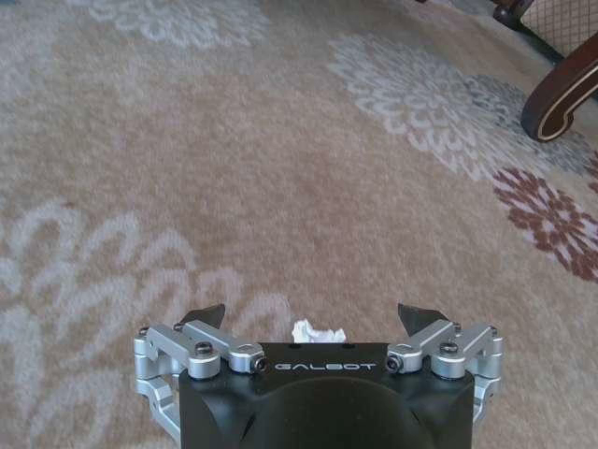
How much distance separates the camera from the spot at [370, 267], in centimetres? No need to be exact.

35 cm

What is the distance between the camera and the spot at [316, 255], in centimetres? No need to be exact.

34 cm

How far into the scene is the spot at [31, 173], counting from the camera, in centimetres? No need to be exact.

30 cm

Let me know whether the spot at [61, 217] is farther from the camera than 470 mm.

No

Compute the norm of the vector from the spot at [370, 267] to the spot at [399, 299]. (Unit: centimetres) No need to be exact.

4 cm

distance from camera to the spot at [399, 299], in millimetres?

337 mm

